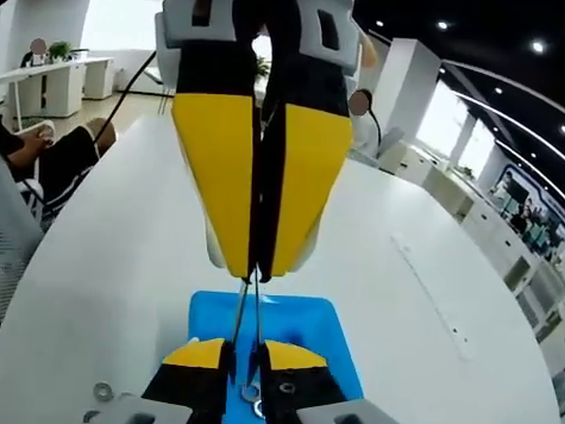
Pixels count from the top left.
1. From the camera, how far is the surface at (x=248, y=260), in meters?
I'd estimate 0.062 meters.
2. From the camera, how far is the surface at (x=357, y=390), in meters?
I'd estimate 0.146 meters.
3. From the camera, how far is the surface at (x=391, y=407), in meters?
I'd estimate 0.184 meters.
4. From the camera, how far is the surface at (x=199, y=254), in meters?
I'd estimate 0.272 meters.
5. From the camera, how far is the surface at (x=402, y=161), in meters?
I'd estimate 3.487 meters.
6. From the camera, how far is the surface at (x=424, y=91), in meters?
I'd estimate 3.566 meters.
